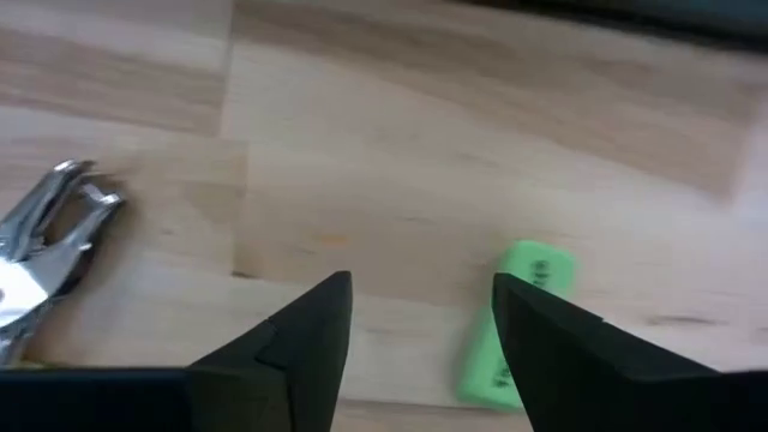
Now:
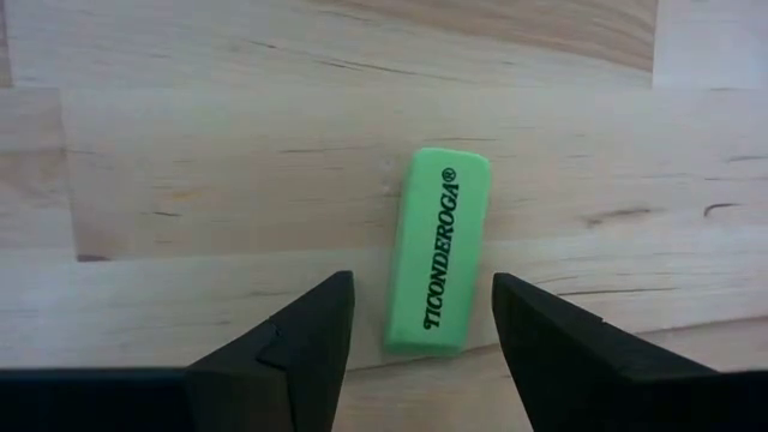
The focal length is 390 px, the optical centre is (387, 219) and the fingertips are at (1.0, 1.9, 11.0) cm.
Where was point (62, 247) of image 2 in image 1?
[222, 262]
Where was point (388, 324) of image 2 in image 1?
[462, 376]
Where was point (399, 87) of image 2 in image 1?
[511, 184]
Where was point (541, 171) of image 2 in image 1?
[617, 272]
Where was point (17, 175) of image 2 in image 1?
[205, 202]
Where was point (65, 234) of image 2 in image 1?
[227, 253]
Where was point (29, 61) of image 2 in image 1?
[234, 119]
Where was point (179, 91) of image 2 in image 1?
[338, 159]
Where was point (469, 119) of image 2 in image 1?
[564, 219]
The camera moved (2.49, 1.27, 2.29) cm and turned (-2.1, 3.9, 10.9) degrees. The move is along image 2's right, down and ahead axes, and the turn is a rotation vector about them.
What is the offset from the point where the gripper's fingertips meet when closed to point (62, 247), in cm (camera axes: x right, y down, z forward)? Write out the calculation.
In image 1: (222, 262)
Lens distortion: small
With the camera's turn undone = (222, 262) rotated by (2.1, -3.9, -10.9) degrees = (201, 283)
Disparity in x = 201 − 62 = 139 px
Pixels from centre = 201 − 387 = -186 px
Depth = (focal length × move right − pixels from centre × move ahead) ÷ disparity = (390 × 2.49 − (-186) × 2.29) ÷ 139 = (971.1 − (-425.94)) ÷ 139 = 1397.04 ÷ 139 = 10.1 cm
Right of the camera = (x − centre x) × depth ÷ focal length = (62 − 387) × 10.1 ÷ 390 = -8.4 cm
Down from the camera = (y − centre y) × depth ÷ focal length = (247 − 219) × 10.1 ÷ 390 = 0.7 cm
From the fingertips = (right, down, depth) − fingertips = (-8.4, 0.7, 10.1) − (1.0, 1.9, 11.0) = (-9.4, -1.2, -0.9) cm
Would closing now pinch that exact spot? no
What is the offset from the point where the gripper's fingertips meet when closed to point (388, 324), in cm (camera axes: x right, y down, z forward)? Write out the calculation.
In image 1: (462, 376)
Lens distortion: small
With the camera's turn undone = (462, 376) rotated by (2.1, -3.9, -10.9) degrees = (460, 344)
Disparity in x = 460 − 388 = 72 px
Pixels from centre = 460 − 387 = 73 px
Depth = (focal length × move right − pixels from centre × move ahead) ÷ disparity = (390 × 2.49 − 73 × 2.29) ÷ 72 = (971.1 − 167.17) ÷ 72 = 803.93 ÷ 72 = 11.2 cm
Right of the camera = (x − centre x) × depth ÷ focal length = (388 − 387) × 11.2 ÷ 390 = 0.0 cm
Down from the camera = (y − centre y) × depth ÷ focal length = (324 − 219) × 11.2 ÷ 390 = 3.0 cm
From the fingertips = (right, down, depth) − fingertips = (0.0, 3.0, 11.2) − (1.0, 1.9, 11.0) = (-1.0, 1.1, 0.2) cm
Would closing now pinch that exact spot? maybe
